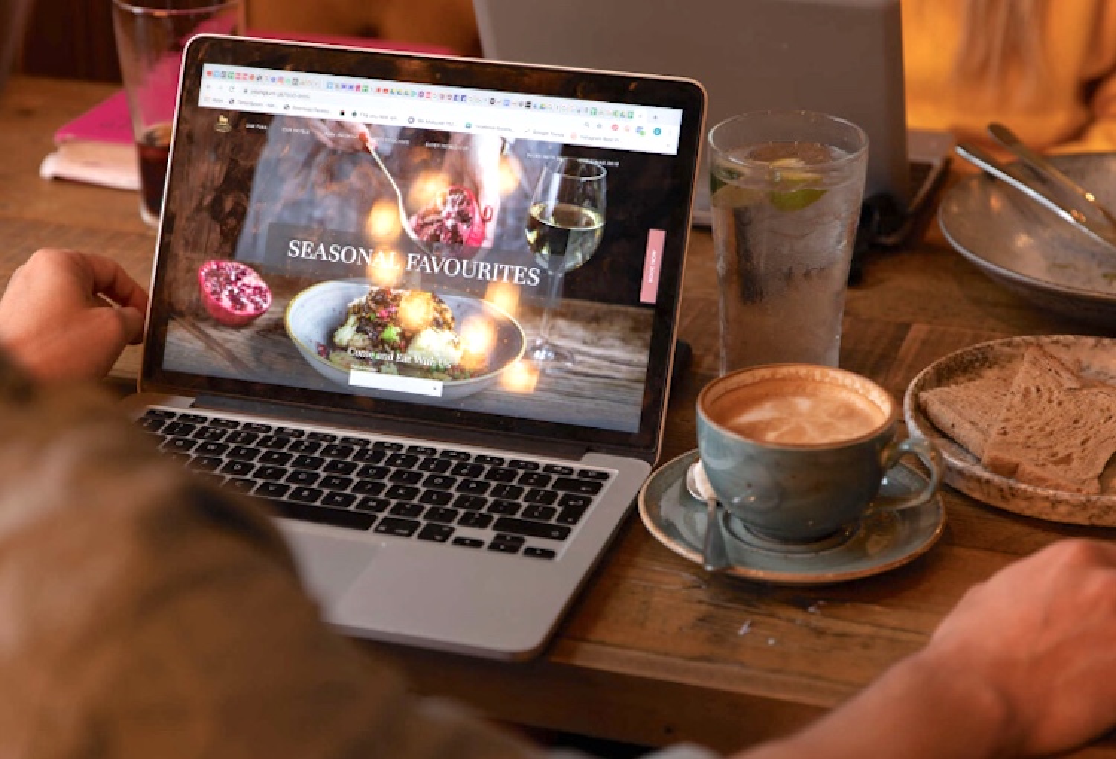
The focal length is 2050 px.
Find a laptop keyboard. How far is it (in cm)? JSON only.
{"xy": [387, 484], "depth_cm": 105.9}
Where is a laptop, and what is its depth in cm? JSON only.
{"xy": [421, 322], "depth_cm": 112.9}
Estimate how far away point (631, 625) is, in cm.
96.9
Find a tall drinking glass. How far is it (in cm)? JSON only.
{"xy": [783, 232], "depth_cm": 114.4}
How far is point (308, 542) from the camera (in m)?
1.01
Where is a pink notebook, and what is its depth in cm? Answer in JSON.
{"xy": [113, 127], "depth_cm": 155.4}
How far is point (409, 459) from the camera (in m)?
1.08
